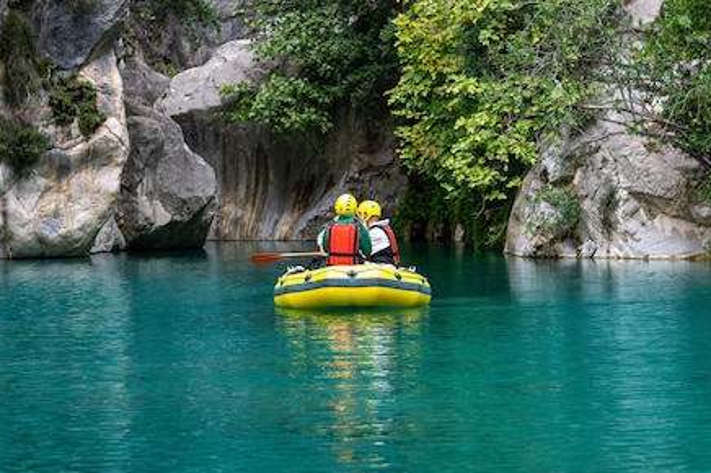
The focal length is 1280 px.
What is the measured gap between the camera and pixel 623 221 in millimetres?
28617

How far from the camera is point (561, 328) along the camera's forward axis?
51.6ft

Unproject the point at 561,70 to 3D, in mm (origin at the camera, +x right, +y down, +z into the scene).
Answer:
(4326, -3471, 26797)

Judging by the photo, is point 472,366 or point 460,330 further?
point 460,330

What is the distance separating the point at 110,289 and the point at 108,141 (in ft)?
37.0

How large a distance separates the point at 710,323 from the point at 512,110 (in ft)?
38.8

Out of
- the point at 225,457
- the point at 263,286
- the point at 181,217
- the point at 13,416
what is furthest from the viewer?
the point at 181,217

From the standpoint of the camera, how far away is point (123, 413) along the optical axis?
10363mm

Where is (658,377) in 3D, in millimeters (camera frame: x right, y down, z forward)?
(2776, 1294, 11797)

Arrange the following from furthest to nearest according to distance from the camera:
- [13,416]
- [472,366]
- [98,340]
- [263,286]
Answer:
[263,286], [98,340], [472,366], [13,416]

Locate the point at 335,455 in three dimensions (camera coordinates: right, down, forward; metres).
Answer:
(-0.14, 1.48, 8.68)

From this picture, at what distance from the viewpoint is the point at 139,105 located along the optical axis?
3860cm

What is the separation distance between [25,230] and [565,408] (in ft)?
79.2

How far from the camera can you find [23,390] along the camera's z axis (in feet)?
37.9

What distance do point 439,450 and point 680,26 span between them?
679 inches

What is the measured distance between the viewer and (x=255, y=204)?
156 feet

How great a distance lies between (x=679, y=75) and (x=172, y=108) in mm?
23100

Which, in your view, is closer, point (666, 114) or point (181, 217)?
point (666, 114)

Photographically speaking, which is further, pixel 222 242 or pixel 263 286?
pixel 222 242

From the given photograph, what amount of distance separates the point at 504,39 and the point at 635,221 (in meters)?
5.26

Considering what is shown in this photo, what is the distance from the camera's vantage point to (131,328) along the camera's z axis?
16481 mm

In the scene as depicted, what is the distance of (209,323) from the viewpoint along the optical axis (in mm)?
16898

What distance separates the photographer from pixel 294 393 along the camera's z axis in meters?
11.2
